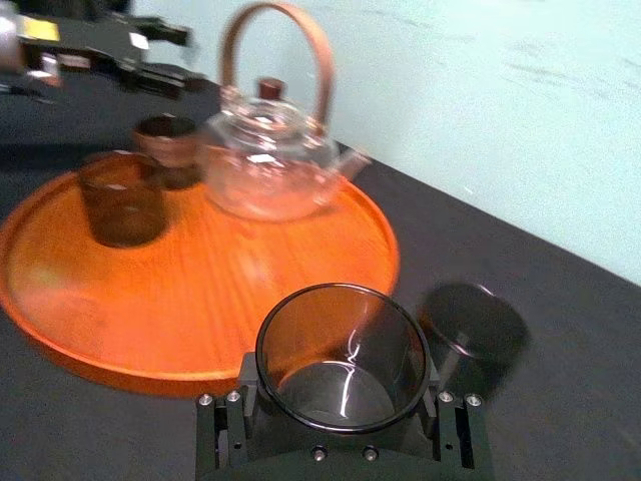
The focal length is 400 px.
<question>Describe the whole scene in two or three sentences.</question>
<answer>A round orange wooden tray sits on a dark tabletop beside a pale wall, holding a clear teapot with a tall arched handle and some dark cups. In the foreground, a black gripper is around a dark, see-through glass, and a similar glass is to its right. Part of another robotic arm or device is visible at the upper left.</answer>
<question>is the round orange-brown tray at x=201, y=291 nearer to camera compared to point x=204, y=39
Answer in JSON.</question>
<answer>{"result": true}</answer>
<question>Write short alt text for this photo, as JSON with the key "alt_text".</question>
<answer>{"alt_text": "A black gripper around a dark transparent glass, beside a round orange tray with a clear teapot and cups on a dark table."}</answer>
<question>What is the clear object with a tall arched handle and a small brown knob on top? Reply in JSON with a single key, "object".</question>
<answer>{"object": "glass teapot"}</answer>
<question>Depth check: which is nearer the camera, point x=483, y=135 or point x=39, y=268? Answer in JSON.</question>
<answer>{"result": "point x=39, y=268"}</answer>
